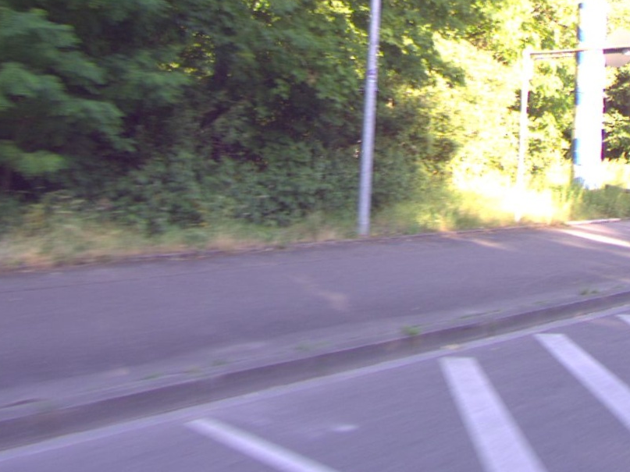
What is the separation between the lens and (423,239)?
11319mm

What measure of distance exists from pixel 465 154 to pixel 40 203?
972 cm

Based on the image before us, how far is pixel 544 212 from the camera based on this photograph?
46.2ft

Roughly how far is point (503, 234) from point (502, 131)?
21.5ft

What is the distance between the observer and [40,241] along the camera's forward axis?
27.3ft

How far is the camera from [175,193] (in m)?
11.1

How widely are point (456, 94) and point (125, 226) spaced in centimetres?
931

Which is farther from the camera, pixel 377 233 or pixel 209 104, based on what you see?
pixel 209 104

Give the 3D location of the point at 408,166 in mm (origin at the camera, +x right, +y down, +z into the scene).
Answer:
(1822, -1319, 15257)

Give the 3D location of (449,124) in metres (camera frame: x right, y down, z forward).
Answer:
(2.72, -2.20, 15.81)

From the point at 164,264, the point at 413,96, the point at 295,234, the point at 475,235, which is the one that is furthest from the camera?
the point at 413,96

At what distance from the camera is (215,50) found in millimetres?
11232

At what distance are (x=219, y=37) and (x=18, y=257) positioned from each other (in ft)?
15.0

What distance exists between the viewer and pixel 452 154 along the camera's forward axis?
16.2 meters

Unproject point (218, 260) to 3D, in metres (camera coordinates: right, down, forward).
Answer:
(-1.09, 0.25, 8.71)

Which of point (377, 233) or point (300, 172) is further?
point (300, 172)

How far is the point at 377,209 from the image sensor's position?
13.5 meters

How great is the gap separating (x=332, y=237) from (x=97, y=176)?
4.11 metres

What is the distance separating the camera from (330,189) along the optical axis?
13.8 m

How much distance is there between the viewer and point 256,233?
33.1 ft

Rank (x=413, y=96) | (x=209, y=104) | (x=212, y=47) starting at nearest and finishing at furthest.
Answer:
1. (x=212, y=47)
2. (x=209, y=104)
3. (x=413, y=96)

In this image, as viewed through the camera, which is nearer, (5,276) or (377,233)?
(5,276)

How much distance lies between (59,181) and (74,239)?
2465 millimetres
